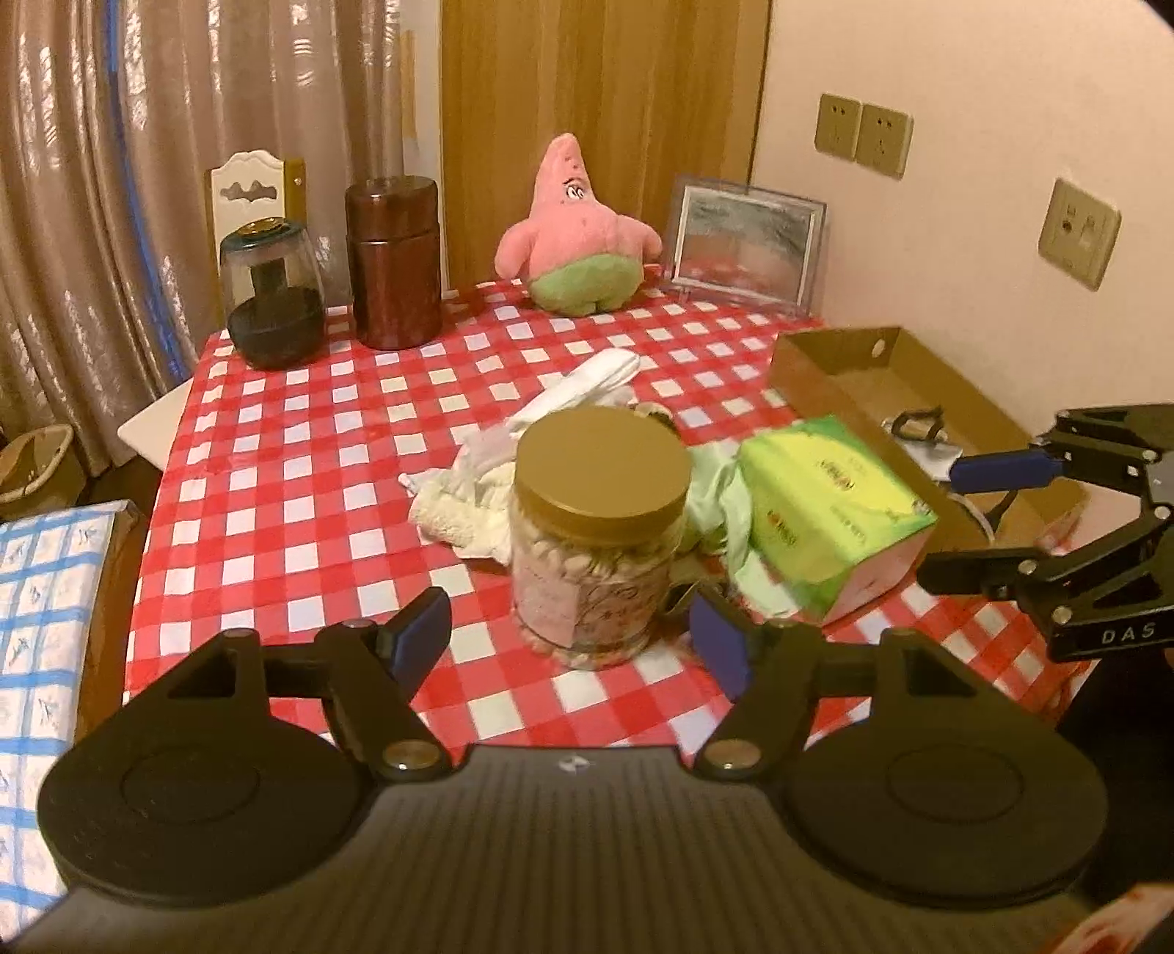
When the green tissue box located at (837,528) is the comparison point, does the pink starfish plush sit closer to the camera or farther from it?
farther

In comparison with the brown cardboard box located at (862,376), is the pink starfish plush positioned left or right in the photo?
left

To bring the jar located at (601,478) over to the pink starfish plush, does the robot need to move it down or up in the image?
up

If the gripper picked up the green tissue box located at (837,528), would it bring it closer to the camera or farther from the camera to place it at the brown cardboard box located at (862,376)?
farther

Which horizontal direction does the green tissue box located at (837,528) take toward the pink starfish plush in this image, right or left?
left

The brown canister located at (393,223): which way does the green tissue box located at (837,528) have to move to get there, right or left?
left

